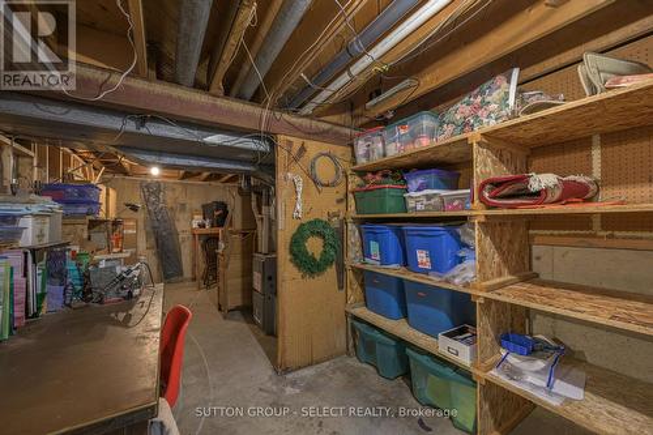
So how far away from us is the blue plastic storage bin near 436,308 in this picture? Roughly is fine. 7 ft
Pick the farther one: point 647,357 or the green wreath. the green wreath
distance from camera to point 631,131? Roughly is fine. 6 ft
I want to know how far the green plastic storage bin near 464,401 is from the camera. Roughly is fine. 7 ft
